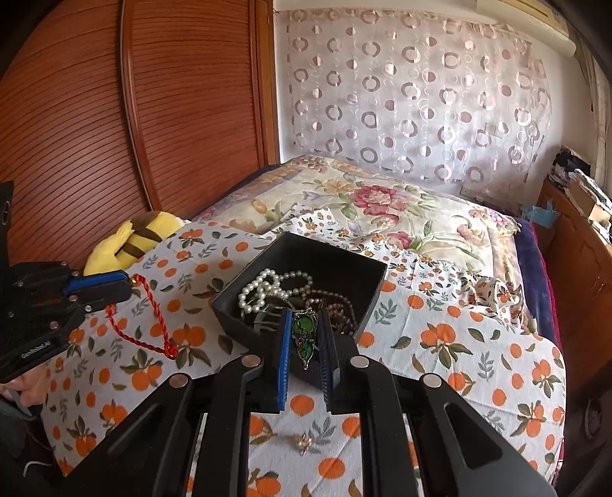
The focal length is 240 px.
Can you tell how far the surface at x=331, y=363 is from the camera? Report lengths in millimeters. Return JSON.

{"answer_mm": 80}

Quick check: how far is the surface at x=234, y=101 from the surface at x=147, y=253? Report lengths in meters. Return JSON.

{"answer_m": 0.951}

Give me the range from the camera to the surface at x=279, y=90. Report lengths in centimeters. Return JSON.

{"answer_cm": 181.2}

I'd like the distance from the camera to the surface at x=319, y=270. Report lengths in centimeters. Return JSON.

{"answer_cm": 27.6}

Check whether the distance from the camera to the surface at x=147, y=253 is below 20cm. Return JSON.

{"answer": false}

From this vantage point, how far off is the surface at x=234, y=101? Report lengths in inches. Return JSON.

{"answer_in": 36.5}

